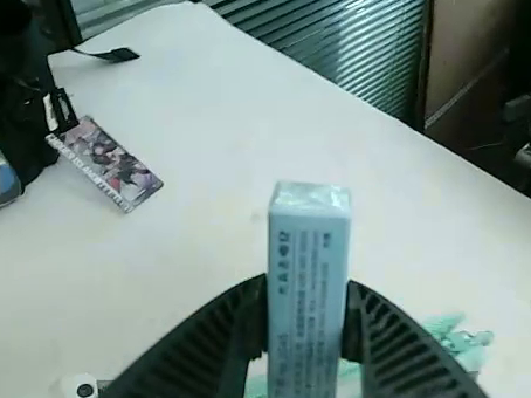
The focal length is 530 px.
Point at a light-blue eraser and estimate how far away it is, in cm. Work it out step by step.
Pixel: (308, 324)
Endpoints: (269, 313), (344, 314)
Apparent size = √((344 - 269)² + (314 - 313)²) = 75 px
Physical size ≈ 1.8 cm
Depth = focal length · physical size / apparent size = 530 · 1.8 / 75 = 12.7 cm
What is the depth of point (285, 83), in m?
0.632
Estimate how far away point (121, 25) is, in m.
0.696
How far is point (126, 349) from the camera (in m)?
0.400
